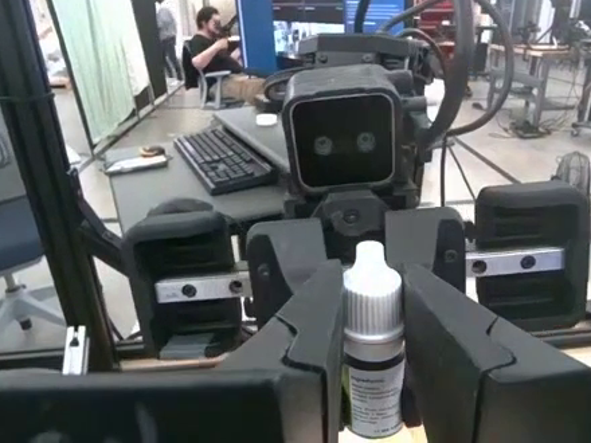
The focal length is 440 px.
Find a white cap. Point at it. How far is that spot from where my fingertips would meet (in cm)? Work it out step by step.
Where the fingertips would meet: at (371, 277), depth: about 10.9 cm
White cap: at (371, 279), depth: about 9.7 cm
Ahead = object depth - fingertip depth = 9.7 - 10.9 = -1.2 cm
Right of the fingertips: about -0.1 cm
Down from the fingertips: about -0.2 cm
Distance = sqrt(ahead^2 + right^2 + down^2) = sqrt((-1.2)^2 + (-0.1)^2 + (-0.2)^2) = 1.2 cm
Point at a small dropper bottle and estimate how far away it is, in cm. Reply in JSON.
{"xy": [374, 347], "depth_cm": 9.7}
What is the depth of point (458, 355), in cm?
6.8
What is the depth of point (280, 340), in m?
0.067
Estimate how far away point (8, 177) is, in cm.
183.2
